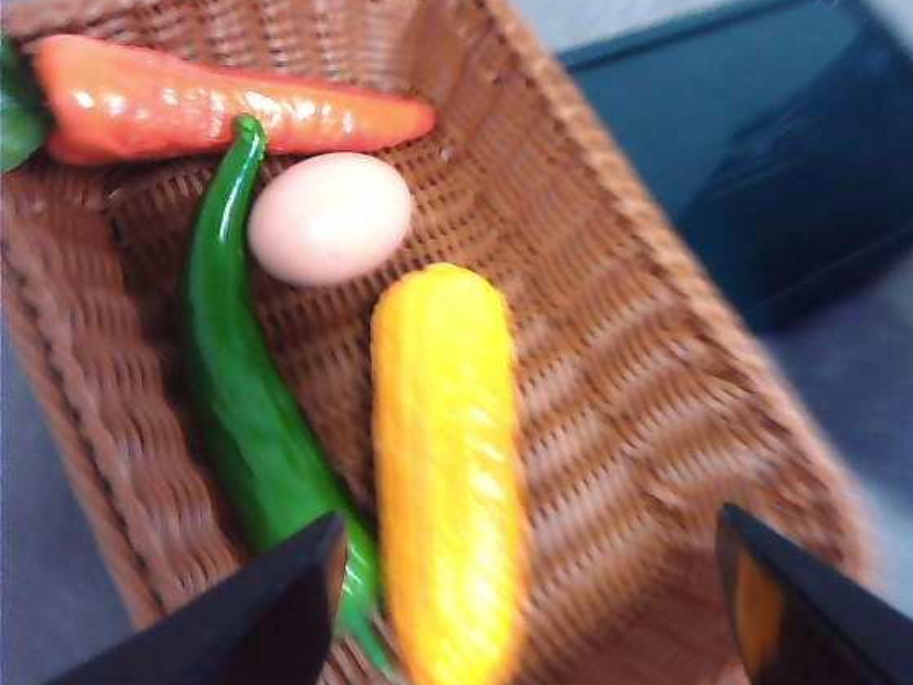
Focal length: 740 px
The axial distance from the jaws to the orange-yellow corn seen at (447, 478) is 0.09 metres.
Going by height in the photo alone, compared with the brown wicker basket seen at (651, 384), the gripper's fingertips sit lower.
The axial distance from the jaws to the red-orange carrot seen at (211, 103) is 0.16 metres.
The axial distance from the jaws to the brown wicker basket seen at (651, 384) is 0.15 metres.
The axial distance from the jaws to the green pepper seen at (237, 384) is 0.11 metres.
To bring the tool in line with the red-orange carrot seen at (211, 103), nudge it left.
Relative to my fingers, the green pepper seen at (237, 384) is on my left.
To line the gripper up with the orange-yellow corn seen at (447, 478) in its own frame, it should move 0.03 metres left and 0.04 metres down.
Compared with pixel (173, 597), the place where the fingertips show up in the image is higher.
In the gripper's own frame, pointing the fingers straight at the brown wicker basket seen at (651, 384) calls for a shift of 0.04 metres right and 0.04 metres down.
